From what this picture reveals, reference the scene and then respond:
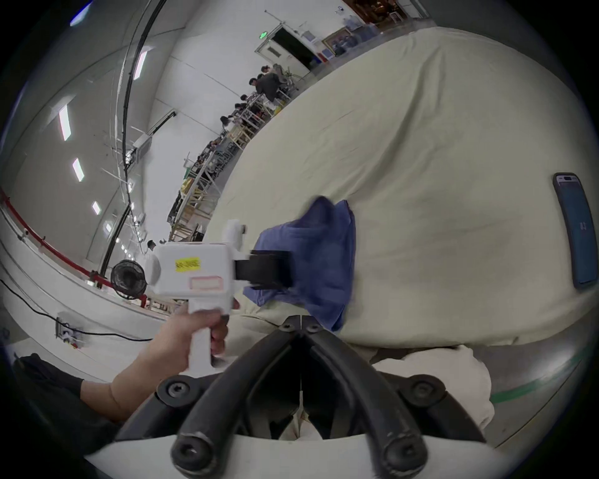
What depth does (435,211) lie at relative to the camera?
188mm

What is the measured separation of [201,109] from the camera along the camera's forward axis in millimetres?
5459

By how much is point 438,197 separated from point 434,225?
0.043 meters

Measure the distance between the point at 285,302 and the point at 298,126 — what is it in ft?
2.442

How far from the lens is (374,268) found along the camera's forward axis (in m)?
0.229

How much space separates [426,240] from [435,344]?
127 mm

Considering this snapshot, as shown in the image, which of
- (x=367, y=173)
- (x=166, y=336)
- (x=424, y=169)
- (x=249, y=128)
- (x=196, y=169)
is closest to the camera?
(x=166, y=336)

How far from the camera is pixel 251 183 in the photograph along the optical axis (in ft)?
2.674

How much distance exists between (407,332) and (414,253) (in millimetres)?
98

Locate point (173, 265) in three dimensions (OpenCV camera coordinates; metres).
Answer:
(-0.149, 0.030, 0.173)

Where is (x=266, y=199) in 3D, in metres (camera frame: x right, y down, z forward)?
(-0.113, -0.140, 0.592)

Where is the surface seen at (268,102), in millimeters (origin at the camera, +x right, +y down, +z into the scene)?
(-832, -3680, 3772)

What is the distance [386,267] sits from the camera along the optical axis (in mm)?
217

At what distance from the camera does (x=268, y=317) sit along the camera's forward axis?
353 mm

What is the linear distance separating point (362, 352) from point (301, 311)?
124mm

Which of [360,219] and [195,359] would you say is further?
[360,219]

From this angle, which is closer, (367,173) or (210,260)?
(210,260)

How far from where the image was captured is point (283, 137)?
0.789 m

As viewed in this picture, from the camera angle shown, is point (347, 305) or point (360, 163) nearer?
point (347, 305)

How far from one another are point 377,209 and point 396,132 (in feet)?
0.622

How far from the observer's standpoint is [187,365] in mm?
163

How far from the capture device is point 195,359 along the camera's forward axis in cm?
17.1

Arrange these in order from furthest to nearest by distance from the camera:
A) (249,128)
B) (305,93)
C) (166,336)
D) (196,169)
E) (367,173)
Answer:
1. (196,169)
2. (249,128)
3. (305,93)
4. (367,173)
5. (166,336)
